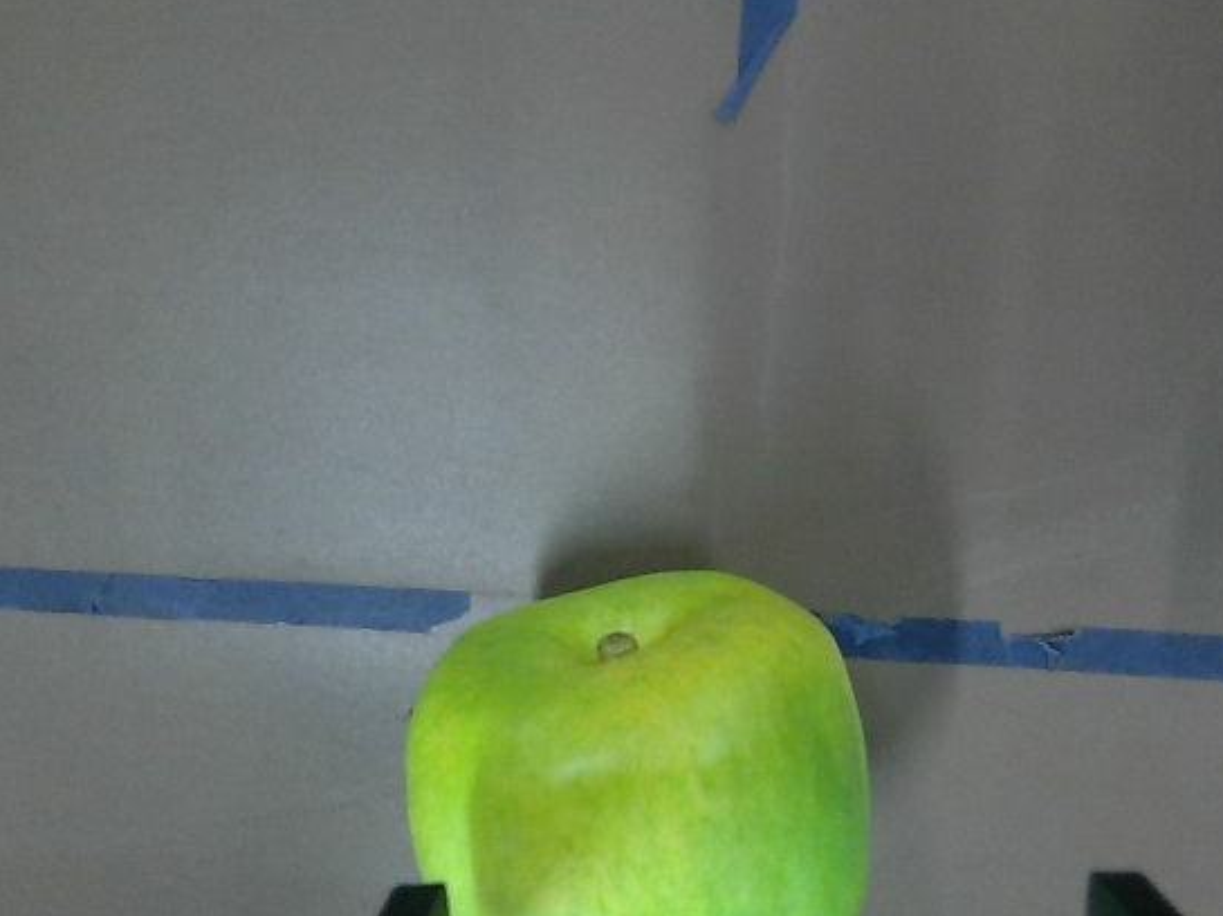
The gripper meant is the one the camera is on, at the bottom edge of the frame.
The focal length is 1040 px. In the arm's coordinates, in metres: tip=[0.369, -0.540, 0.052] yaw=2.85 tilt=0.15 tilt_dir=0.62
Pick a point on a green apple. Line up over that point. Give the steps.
Green apple: at (638, 777)
Where the gripper would land: (761, 901)
Offset right in the picture ≈ -0.017 m
Offset up in the picture ≈ 0.022 m
Picture right, in the arm's axes = (cos(yaw), sin(yaw)) = (cos(2.85), sin(2.85)) = (-0.958, 0.287)
Picture up, in the arm's axes = (-sin(yaw), cos(yaw)) = (-0.287, -0.958)
Move = offset right × picture right + offset up × picture up = -0.017 × (-0.958, 0.287) + 0.022 × (-0.287, -0.958) = (0.010, -0.026) m
Target = tip + move = (0.369, -0.540) + (0.010, -0.026) = (0.379, -0.566) m
Distance to move = √(0.010² + (-0.026)²) = 0.028 m
Lined up before moving (within 0.02 m)? 0.028 ≥ 0.02, so no
